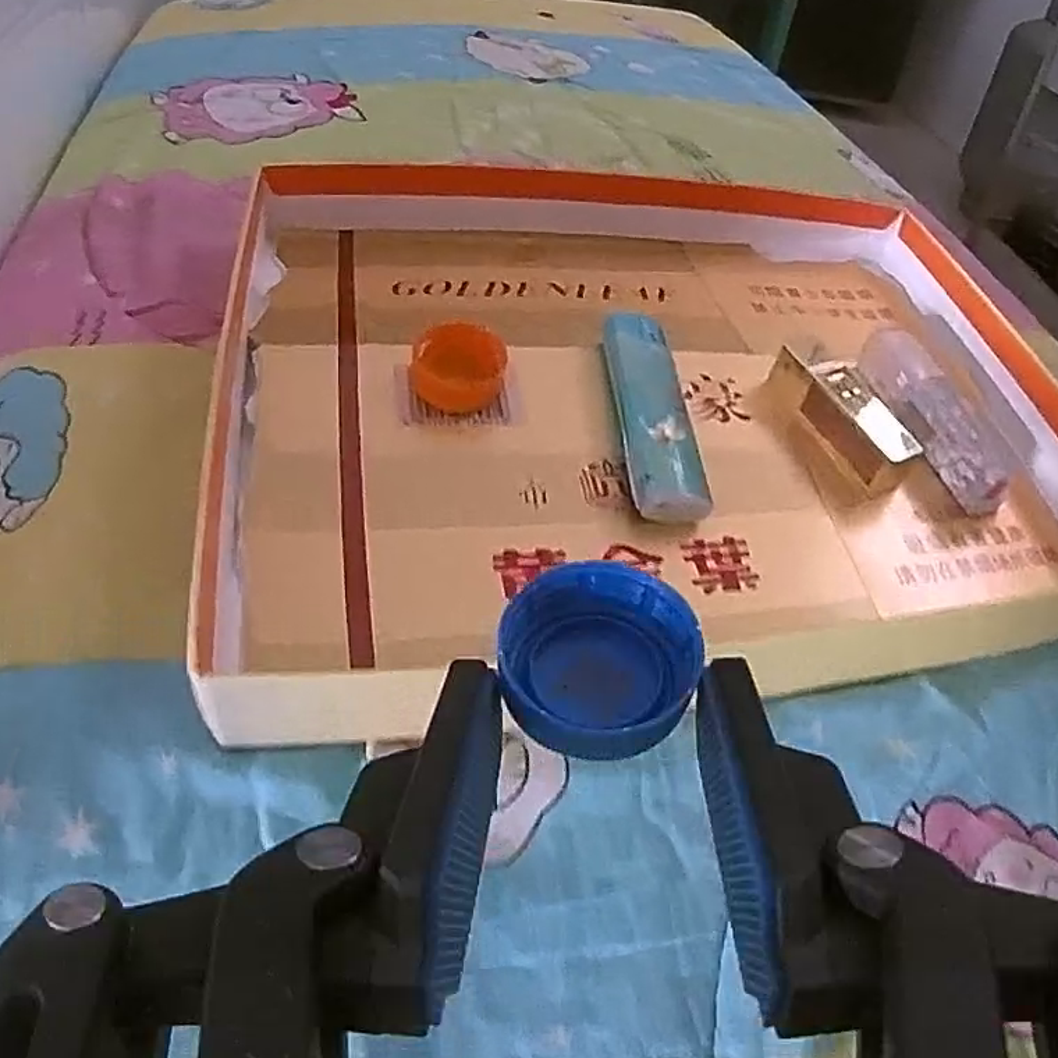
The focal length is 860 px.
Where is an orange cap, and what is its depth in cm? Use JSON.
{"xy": [455, 365], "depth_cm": 27.1}
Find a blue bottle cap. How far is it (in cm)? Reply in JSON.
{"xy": [597, 660], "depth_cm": 12.7}
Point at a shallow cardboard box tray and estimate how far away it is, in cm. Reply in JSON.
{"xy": [279, 689], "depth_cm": 16.1}
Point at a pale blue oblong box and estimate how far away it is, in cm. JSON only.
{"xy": [656, 418], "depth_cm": 26.5}
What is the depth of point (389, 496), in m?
0.238
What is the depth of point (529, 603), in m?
0.126
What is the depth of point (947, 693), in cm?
22.7
